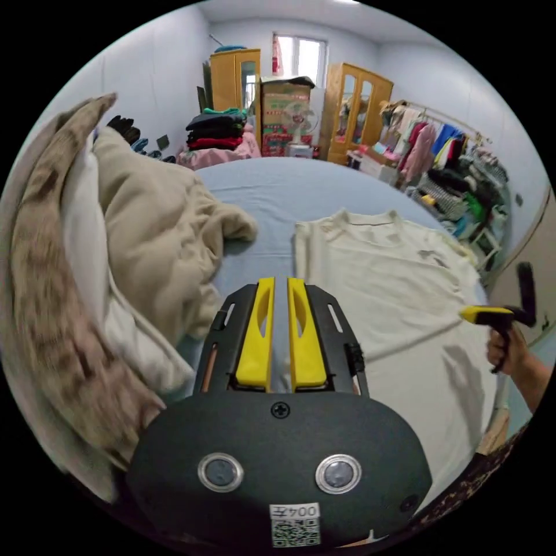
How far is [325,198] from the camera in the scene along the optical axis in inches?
16.96

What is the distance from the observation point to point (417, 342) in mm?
220

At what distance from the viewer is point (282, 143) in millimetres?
1933

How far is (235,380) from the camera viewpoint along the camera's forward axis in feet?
0.207

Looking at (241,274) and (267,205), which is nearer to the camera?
(241,274)

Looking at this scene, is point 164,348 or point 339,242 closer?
point 164,348

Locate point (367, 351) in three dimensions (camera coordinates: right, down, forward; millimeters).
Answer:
(132, 102, 214)

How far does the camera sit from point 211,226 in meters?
0.274

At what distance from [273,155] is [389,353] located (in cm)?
284.6

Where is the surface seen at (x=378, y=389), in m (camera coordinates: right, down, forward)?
(0.146, 0.157, 0.186)

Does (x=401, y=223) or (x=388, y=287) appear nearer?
(x=388, y=287)

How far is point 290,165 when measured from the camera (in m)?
0.563

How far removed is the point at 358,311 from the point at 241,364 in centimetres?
23.4

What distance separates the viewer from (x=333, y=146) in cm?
218.6

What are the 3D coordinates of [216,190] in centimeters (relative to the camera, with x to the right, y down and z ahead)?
(-19.9, -29.0, 44.5)

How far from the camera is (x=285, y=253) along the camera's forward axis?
31.4 centimetres

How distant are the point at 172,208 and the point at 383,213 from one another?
0.536 meters

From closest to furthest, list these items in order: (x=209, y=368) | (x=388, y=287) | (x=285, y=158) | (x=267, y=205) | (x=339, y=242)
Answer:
(x=209, y=368), (x=388, y=287), (x=339, y=242), (x=267, y=205), (x=285, y=158)

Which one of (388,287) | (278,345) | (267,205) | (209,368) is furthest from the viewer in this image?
(267,205)

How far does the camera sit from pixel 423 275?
29.6 centimetres

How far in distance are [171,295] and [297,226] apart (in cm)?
28.5

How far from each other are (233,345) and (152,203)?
0.614ft

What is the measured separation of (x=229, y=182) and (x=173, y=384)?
1.845 ft
